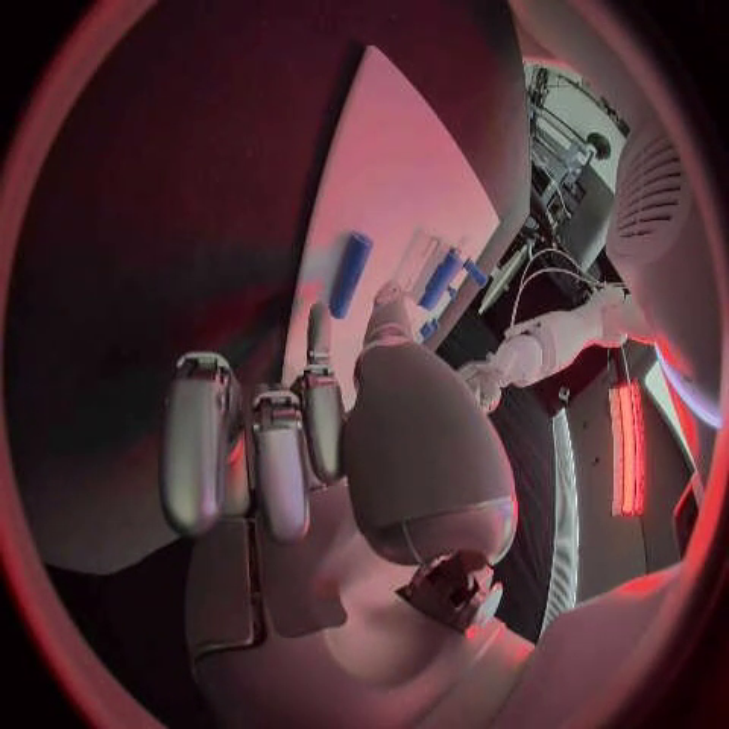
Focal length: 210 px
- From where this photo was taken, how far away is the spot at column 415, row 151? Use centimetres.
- Depth: 10.1 centimetres.
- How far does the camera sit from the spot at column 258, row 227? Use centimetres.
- 8.0 centimetres or so.
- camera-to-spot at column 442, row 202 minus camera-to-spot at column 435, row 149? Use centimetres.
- The spot at column 442, row 202 is farther by 4.8 centimetres.
